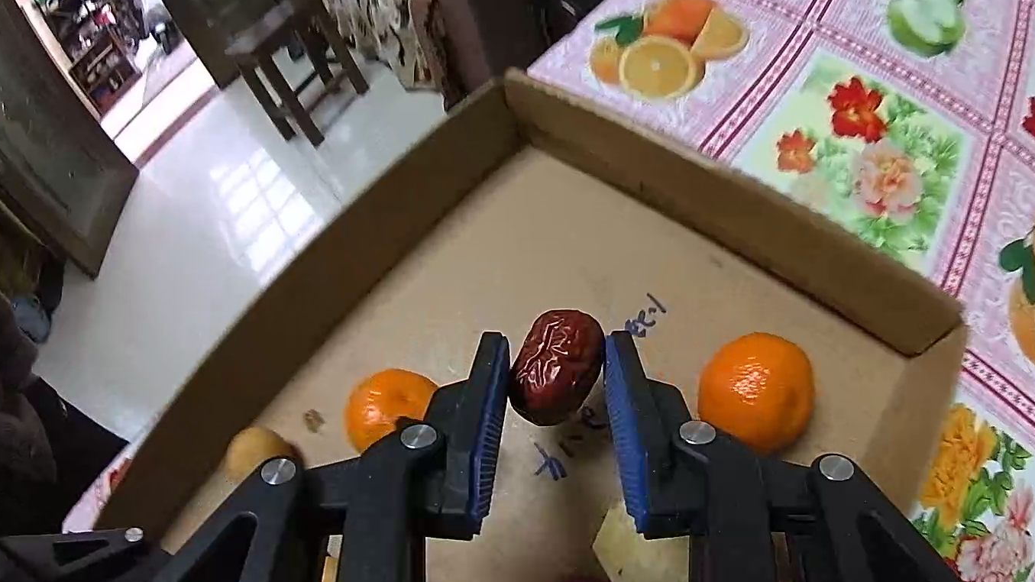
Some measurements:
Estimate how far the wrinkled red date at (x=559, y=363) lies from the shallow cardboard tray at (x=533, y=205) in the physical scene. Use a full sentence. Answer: The estimated distance from the wrinkled red date at (x=559, y=363) to the shallow cardboard tray at (x=533, y=205) is 10 cm.
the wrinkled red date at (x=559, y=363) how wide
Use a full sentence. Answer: The wrinkled red date at (x=559, y=363) measures 2 cm across.
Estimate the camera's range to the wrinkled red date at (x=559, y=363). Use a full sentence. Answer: The wrinkled red date at (x=559, y=363) appears at a camera distance of 11 cm.
